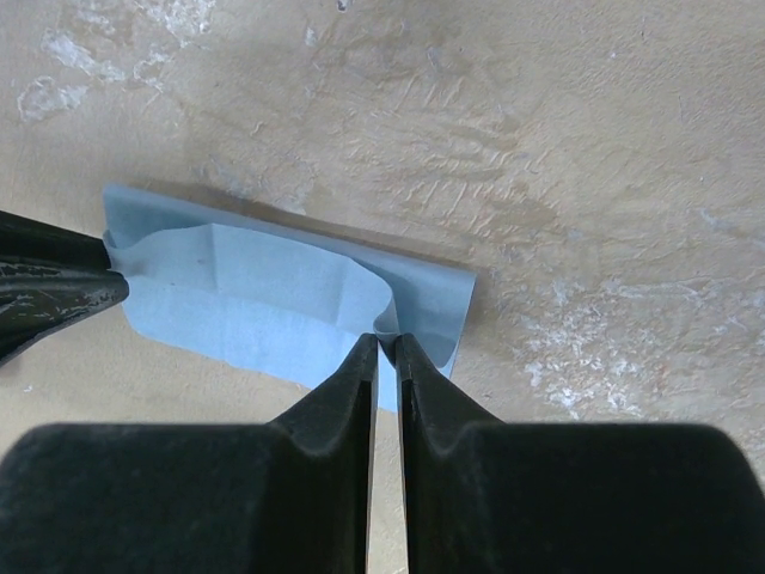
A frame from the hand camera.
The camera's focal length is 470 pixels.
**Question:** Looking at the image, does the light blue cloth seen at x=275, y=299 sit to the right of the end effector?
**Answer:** No

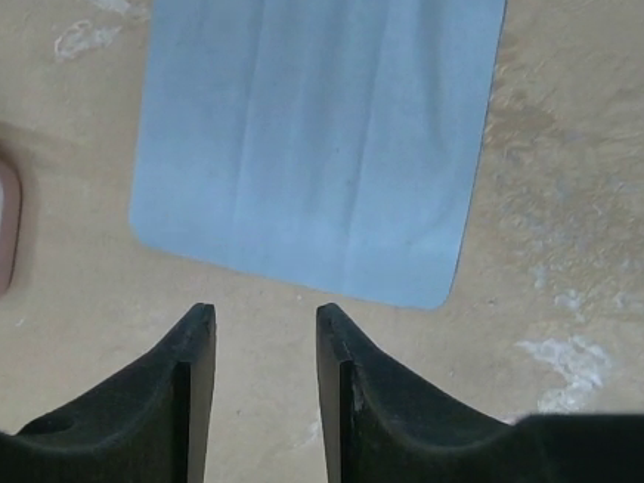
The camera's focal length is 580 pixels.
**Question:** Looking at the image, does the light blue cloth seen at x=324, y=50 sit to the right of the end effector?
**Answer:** Yes

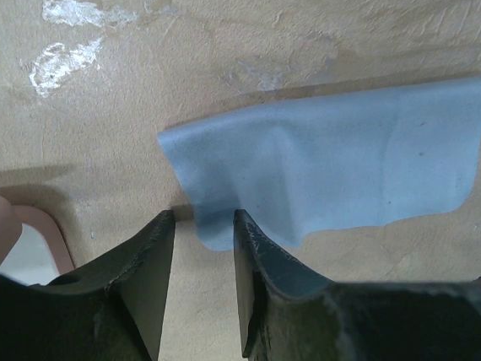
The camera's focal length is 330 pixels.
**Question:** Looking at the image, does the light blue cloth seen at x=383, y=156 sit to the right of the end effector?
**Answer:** Yes

